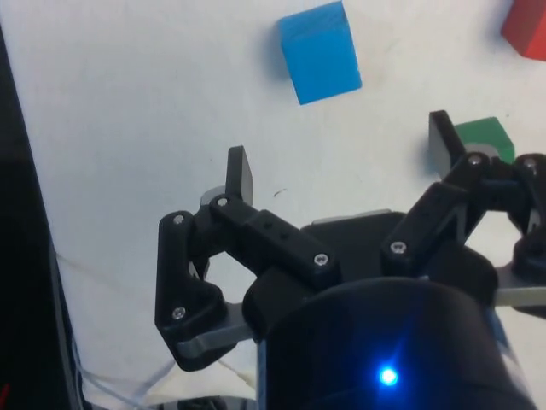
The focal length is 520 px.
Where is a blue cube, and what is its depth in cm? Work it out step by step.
Position in the image: (317, 46)
Edge pixels: (286, 62), (352, 43)
Apparent span = √((352 - 286)² + (62 - 43)²) = 69 px
True span ≈ 4.8 cm
Distance from the camera = focal length × true span / apparent span = 520 × 4.8 / 69 = 36.2 cm
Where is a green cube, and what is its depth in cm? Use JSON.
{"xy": [484, 136], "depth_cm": 44.0}
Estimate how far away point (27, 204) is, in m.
1.32
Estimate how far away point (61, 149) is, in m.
0.49
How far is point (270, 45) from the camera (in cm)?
41.9
